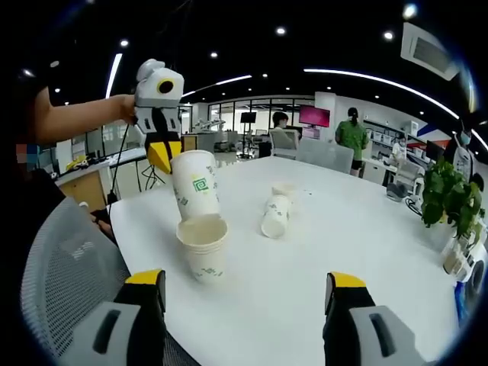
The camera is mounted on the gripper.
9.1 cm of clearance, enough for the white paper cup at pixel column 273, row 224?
Yes
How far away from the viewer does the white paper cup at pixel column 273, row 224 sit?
33.6 cm
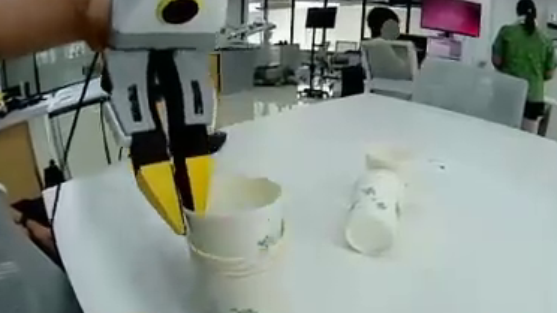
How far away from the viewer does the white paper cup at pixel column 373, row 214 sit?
33.3 cm
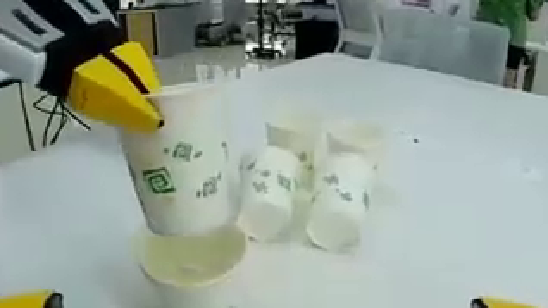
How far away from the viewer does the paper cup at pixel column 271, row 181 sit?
36.3 cm
